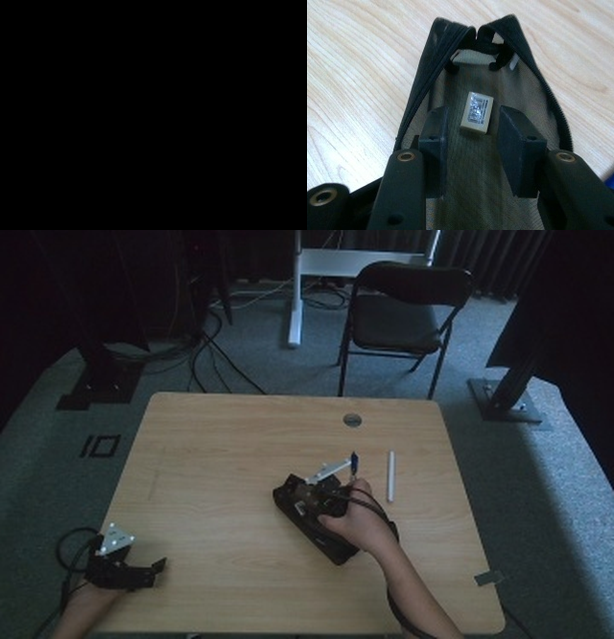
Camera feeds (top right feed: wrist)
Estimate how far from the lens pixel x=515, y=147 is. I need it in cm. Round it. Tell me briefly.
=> 8 centimetres or so.
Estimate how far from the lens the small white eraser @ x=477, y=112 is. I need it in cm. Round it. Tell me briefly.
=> 18 centimetres or so.
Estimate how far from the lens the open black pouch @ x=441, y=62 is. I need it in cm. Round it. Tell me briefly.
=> 12 centimetres or so.
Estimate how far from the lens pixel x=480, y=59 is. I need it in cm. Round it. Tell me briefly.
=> 20 centimetres or so.
